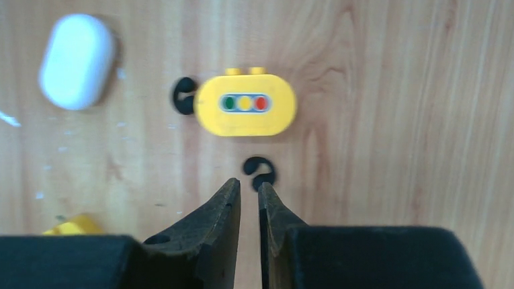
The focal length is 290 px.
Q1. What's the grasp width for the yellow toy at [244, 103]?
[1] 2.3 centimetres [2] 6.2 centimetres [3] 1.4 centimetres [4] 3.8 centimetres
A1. 4

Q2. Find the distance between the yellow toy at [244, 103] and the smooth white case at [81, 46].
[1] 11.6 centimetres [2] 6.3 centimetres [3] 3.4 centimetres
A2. 1

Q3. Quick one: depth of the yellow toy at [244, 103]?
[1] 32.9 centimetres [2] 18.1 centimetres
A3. 2

